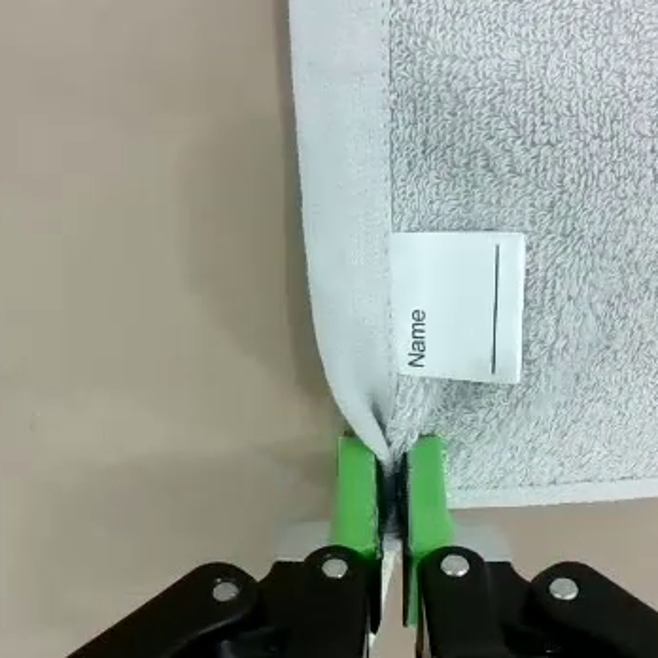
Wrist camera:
Prompt: What is the distance between the camera and the name label near (458, 307)? Use centimeters. Reply in plain English.
Response: Approximately 14.2 cm.

Prompt: Please work out how wide the name label near (458, 307) is. Use centimeters. Reply in plain English.
Response: Around 2.8 cm, I'd say.

